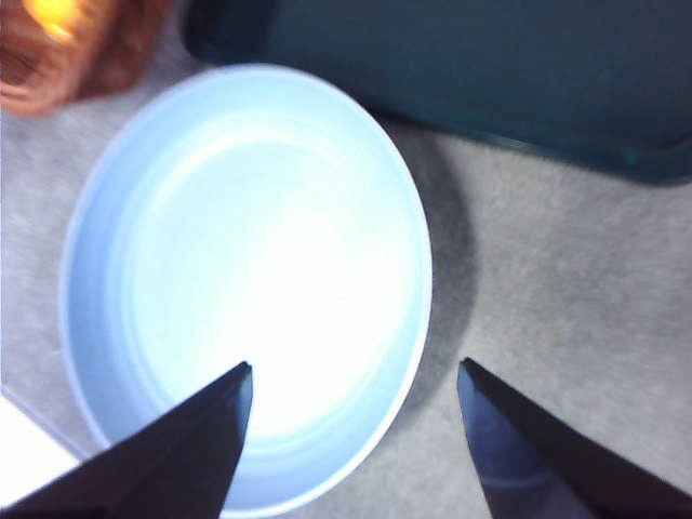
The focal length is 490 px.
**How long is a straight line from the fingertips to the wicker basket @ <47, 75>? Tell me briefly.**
About 20.9 cm.

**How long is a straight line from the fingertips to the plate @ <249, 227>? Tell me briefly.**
About 14.1 cm.

